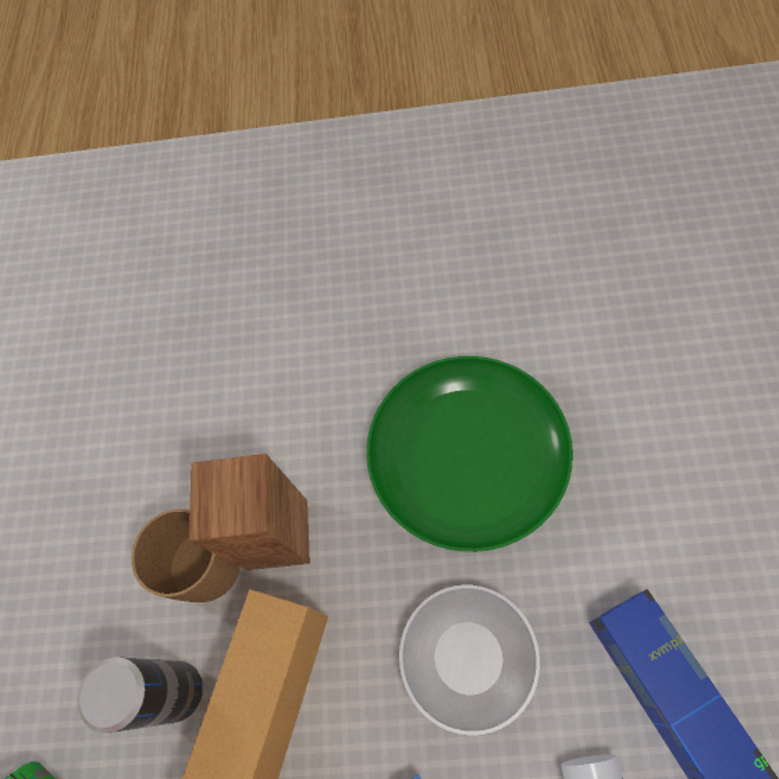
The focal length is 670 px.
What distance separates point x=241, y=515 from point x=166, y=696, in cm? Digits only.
16.7
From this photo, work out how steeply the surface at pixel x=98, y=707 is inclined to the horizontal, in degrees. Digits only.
0
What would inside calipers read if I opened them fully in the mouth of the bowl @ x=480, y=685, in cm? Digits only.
11.6
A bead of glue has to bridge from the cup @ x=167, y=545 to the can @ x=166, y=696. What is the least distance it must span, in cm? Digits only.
5.1
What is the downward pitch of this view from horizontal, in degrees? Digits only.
66
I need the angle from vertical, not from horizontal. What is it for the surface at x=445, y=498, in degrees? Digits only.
90
